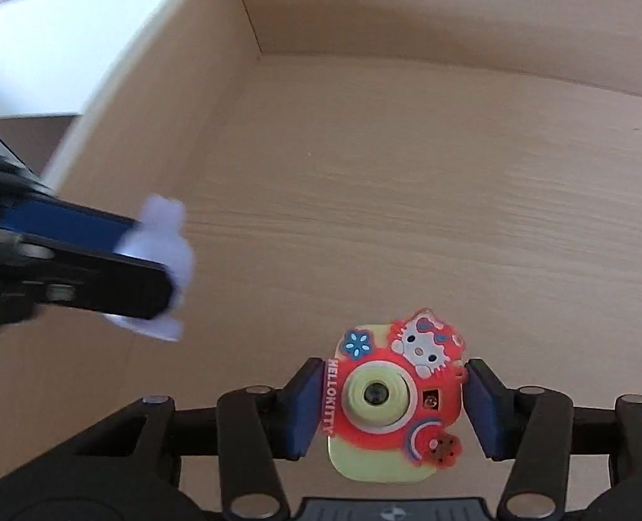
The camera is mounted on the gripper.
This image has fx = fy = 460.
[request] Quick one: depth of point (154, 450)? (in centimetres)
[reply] Depth: 7.2 centimetres.
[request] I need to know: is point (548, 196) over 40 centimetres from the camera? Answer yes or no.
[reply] no
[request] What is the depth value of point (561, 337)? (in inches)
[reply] About 7.7 inches.
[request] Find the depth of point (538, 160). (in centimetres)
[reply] Roughly 23.5 centimetres.
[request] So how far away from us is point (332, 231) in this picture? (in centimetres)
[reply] Point (332, 231) sits about 24.3 centimetres away.
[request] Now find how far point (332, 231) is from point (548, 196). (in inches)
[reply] Around 4.5 inches, point to point.
